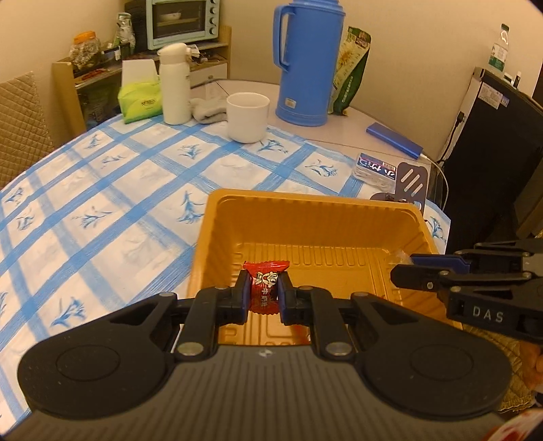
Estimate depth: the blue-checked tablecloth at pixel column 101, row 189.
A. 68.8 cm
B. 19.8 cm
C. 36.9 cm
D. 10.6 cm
C.
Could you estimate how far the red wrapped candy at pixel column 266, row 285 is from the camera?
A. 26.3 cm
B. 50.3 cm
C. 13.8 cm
C.
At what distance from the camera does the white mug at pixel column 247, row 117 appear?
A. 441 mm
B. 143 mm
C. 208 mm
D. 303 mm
A.
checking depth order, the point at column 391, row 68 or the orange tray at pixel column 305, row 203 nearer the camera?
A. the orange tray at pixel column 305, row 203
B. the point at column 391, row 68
A.
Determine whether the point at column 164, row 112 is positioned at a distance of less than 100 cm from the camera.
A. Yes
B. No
A.
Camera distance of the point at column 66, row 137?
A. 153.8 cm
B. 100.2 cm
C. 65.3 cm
B.
